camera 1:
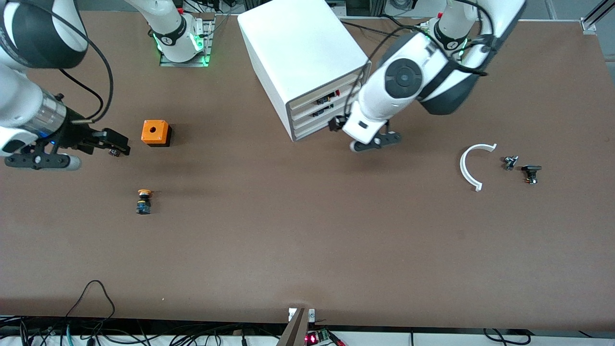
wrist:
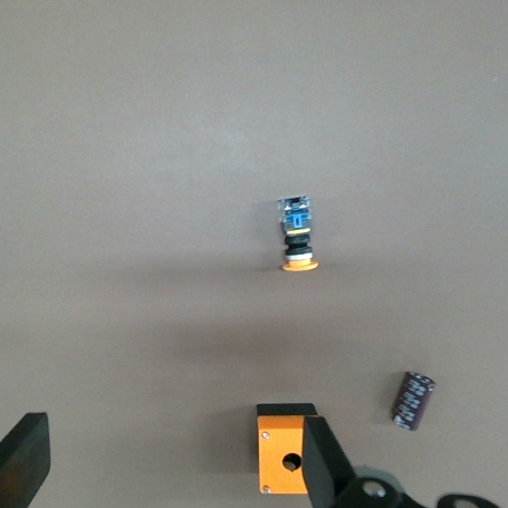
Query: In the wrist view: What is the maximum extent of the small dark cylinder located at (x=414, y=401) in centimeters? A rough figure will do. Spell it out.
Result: Seven centimetres.
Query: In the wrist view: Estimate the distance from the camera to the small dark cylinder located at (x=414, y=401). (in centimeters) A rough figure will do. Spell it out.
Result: Forty-nine centimetres.
